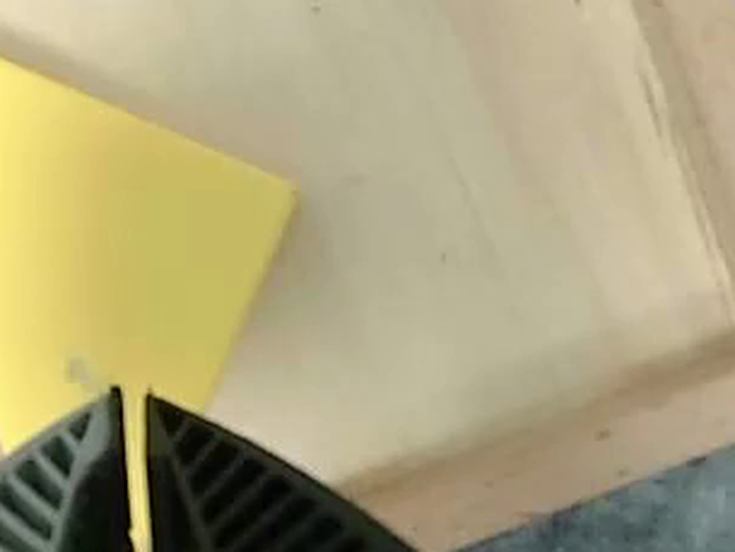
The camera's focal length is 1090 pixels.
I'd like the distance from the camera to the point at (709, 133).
approximately 15.0 centimeters
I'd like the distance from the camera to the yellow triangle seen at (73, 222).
approximately 14.2 centimeters
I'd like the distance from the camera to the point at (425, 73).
approximately 15.3 centimeters
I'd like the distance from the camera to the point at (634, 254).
approximately 15.7 centimeters
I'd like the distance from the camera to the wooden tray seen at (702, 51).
approximately 14.9 centimeters
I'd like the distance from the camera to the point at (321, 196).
approximately 15.3 centimeters
